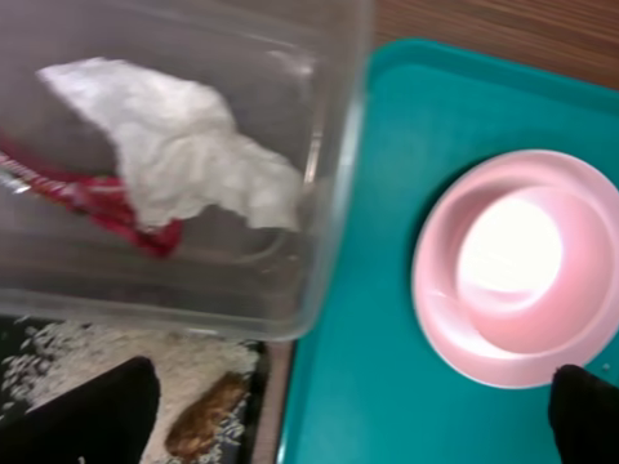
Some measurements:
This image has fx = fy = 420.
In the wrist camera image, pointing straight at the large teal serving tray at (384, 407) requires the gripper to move down.
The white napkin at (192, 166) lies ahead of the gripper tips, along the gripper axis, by 18.3 cm.
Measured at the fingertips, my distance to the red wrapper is 22.9 cm.
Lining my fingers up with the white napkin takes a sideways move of 10.2 cm left.
